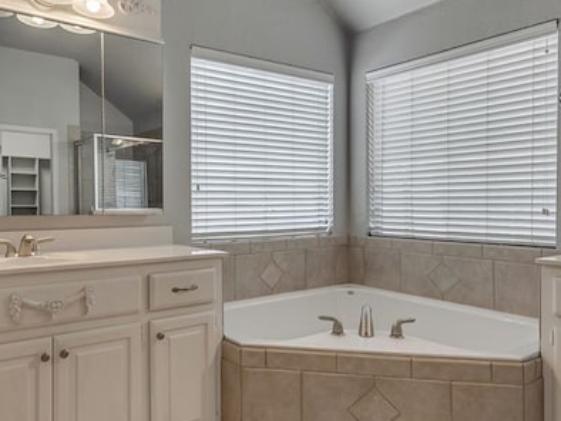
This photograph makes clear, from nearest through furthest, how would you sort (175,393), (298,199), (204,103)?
(175,393), (204,103), (298,199)

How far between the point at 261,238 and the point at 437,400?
138cm

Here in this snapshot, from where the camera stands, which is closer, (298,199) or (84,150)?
(84,150)

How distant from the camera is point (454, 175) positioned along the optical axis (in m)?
3.02

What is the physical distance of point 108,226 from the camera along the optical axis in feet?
7.57

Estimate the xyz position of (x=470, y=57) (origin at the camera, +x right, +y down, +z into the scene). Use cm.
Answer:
(110, -90, 291)

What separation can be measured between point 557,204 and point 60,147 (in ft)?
8.18

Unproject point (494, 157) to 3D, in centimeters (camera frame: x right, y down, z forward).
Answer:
(119, -31, 284)

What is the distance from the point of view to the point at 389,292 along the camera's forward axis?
10.7 ft

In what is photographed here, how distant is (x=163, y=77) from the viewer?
2516 millimetres

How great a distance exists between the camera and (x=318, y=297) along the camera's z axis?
10.5 feet

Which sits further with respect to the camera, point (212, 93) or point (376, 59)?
point (376, 59)

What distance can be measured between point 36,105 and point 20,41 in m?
0.29

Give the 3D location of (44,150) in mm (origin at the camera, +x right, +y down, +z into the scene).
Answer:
(-1109, -285, 2109)

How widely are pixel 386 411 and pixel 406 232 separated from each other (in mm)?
1427

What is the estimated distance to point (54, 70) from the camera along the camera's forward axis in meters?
2.15

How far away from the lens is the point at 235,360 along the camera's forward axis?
214 centimetres

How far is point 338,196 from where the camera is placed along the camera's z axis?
3464 millimetres

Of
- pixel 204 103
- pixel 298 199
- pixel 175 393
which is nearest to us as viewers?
pixel 175 393

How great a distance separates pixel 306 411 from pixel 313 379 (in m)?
0.15

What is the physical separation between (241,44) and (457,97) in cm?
134

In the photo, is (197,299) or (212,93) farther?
(212,93)

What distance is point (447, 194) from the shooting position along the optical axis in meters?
3.05
